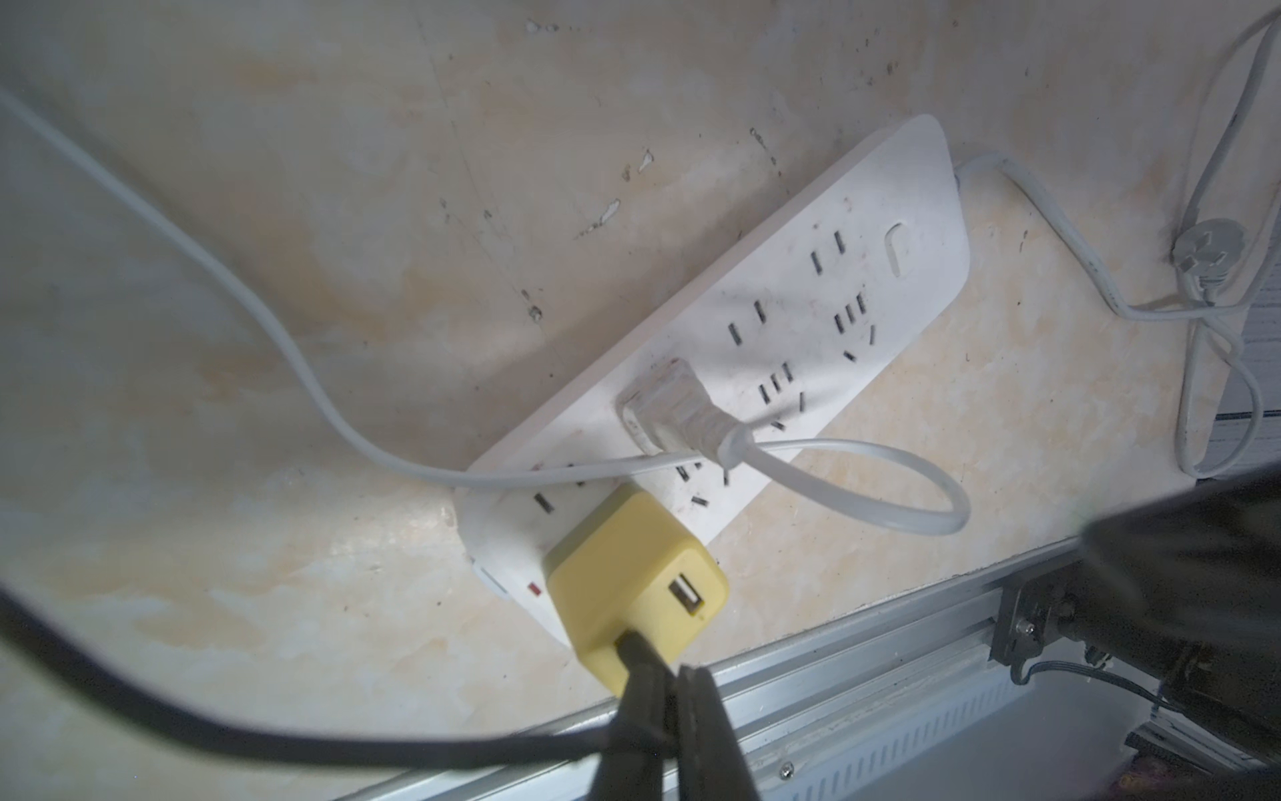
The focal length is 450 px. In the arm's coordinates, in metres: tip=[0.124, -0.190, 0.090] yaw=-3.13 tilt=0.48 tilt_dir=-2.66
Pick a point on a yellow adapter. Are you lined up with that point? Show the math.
Yellow adapter: pixel (638, 577)
Where the gripper would land: (605, 589)
Error right in the image ≈ 0.008 m
Error up in the image ≈ 0.003 m
Image right, in the arm's axes = (cos(yaw), sin(yaw)) = (cos(-3.13), sin(-3.13)) = (-1.000, -0.012)
Image up, in the arm's axes = (-sin(yaw), cos(yaw)) = (0.012, -1.000)
Move = error right * image right + error up * image up = 0.008 * (-1.000, -0.012) + 0.003 * (0.012, -1.000) = (-0.008, -0.003) m
Goal = tip + move = (0.124, -0.190) + (-0.008, -0.003) = (0.116, -0.193) m
Length of the move = sqrt((-0.008)^2 + (-0.003)^2) = 0.009 m
Lined up (within 0.02 m)? 0.009 < 0.02, so yes
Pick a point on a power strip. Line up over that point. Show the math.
Power strip: pixel (865, 276)
Where the gripper would land: (605, 589)
Error right in the image ≈ 0.120 m
Error up in the image ≈ 0.077 m
Image right, in the arm's axes = (cos(yaw), sin(yaw)) = (cos(-3.13), sin(-3.13)) = (-1.000, -0.012)
Image up, in the arm's axes = (-sin(yaw), cos(yaw)) = (0.012, -1.000)
Move = error right * image right + error up * image up = 0.120 * (-1.000, -0.012) + 0.077 * (0.012, -1.000) = (-0.119, -0.078) m
Goal = tip + move = (0.124, -0.190) + (-0.119, -0.078) = (0.005, -0.268) m
Length of the move = sqrt((-0.119)^2 + (-0.078)^2) = 0.142 m
Already lined up (within 0.02 m)? 0.142 >= 0.02, so no
